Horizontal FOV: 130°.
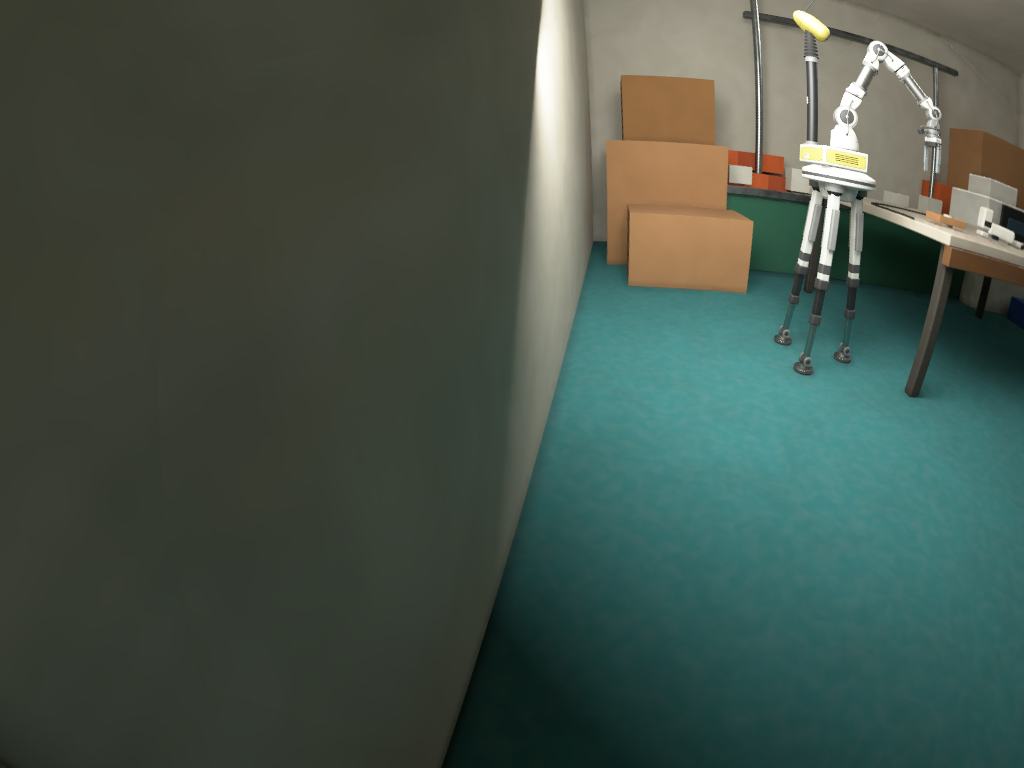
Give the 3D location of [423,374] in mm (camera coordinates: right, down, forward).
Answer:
(-102, -11, 511)

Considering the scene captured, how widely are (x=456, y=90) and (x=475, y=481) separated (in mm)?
605

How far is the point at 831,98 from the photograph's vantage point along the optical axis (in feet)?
9.260

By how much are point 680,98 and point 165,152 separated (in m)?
3.496

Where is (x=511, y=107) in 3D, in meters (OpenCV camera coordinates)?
(-0.001, -0.579, 0.822)

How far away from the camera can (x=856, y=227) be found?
145.6cm

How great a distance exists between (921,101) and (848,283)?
91.7 cm

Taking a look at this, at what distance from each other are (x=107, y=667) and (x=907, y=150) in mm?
5449

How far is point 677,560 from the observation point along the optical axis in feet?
3.175

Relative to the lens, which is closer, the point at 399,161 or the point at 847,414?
the point at 399,161

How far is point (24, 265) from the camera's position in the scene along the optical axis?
0.097m

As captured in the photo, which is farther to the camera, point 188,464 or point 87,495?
point 188,464

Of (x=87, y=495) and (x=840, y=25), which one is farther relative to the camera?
(x=840, y=25)

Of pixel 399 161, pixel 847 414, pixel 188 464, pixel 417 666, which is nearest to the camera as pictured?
pixel 188 464

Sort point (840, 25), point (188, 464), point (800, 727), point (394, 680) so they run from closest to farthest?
point (188, 464), point (394, 680), point (800, 727), point (840, 25)

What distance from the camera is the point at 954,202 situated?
2472 millimetres

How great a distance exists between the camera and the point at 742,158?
320.4cm

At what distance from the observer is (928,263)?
2.586m

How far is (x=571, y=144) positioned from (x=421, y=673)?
219.0 cm

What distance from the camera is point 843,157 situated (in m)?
1.286

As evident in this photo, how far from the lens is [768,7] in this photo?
2.560 meters

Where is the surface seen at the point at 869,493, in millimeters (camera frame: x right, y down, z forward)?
(1086, 333, 1039)

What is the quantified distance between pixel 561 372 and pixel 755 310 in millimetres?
1397
